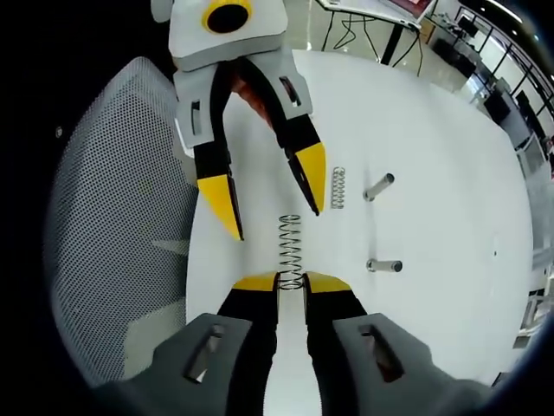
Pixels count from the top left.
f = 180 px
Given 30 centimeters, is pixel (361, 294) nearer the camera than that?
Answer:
Yes
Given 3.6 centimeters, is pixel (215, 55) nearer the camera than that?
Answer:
No
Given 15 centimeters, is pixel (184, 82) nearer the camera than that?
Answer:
Yes
